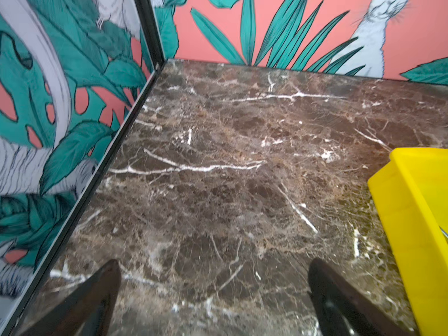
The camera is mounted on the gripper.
how much to nudge the hand left or right for the yellow bin at (431, 188)
In m, please. Roughly is fine.
0.35 meters to the right
would 0.3 meters of forward travel leave the gripper short of the yellow bin at (431, 188)
no
